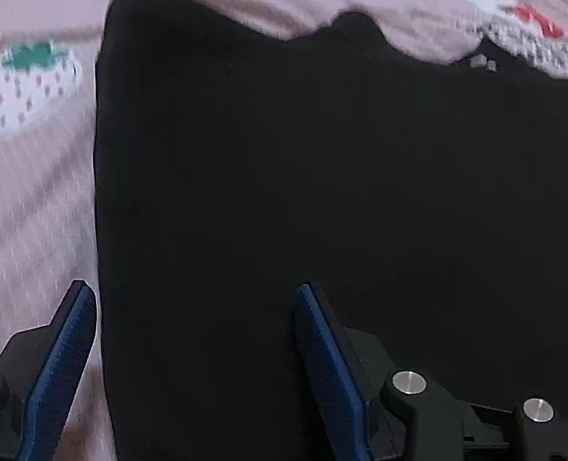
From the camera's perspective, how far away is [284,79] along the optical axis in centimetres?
21.1

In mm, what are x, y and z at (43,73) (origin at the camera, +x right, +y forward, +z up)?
(-121, 203, 79)

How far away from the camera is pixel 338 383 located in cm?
9.1

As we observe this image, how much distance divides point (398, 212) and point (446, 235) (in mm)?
23

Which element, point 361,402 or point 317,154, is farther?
point 317,154

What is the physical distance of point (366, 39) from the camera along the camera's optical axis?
0.870 feet

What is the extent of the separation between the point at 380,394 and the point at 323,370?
22mm

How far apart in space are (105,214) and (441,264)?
4.92 inches

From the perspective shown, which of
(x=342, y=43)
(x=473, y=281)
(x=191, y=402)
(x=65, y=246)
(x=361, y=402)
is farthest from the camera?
(x=342, y=43)

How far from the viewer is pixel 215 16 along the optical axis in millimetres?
201

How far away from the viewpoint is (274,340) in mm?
136

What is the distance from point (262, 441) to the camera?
117 mm

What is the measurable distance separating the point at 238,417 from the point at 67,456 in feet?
0.168

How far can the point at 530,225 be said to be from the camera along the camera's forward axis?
0.658ft

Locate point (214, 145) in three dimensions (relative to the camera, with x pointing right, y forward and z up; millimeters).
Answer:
(-27, 176, 33)

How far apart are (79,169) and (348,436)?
5.83 inches

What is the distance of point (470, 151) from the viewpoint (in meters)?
0.220

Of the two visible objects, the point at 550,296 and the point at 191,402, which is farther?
the point at 550,296

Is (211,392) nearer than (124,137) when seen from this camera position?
Yes

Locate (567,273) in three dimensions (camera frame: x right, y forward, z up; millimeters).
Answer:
(136, 189, -23)

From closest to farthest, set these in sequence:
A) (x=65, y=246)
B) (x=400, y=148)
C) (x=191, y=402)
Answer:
(x=191, y=402), (x=65, y=246), (x=400, y=148)

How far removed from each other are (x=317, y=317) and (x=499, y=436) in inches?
2.16

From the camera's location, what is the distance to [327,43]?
0.251m
